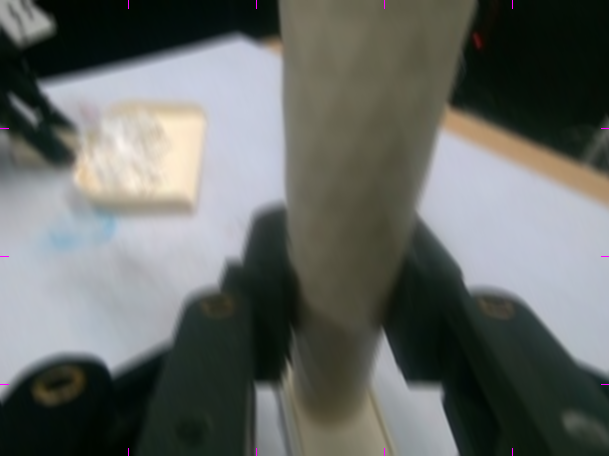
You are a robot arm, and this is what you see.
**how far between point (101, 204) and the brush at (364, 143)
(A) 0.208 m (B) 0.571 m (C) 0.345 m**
(C) 0.345 m

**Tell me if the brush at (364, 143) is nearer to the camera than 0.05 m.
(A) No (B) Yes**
(A) No

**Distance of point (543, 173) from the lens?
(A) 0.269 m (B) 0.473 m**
(B) 0.473 m

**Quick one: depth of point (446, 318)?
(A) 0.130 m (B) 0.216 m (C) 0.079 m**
(C) 0.079 m

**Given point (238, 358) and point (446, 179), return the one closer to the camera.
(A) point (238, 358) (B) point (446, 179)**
(A) point (238, 358)

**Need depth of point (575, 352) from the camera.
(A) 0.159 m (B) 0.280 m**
(B) 0.280 m

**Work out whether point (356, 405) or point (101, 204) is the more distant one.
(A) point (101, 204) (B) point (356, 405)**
(A) point (101, 204)

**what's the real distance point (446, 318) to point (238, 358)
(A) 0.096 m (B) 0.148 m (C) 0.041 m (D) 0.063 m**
(C) 0.041 m

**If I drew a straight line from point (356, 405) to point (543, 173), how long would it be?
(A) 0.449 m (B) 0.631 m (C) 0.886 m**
(A) 0.449 m

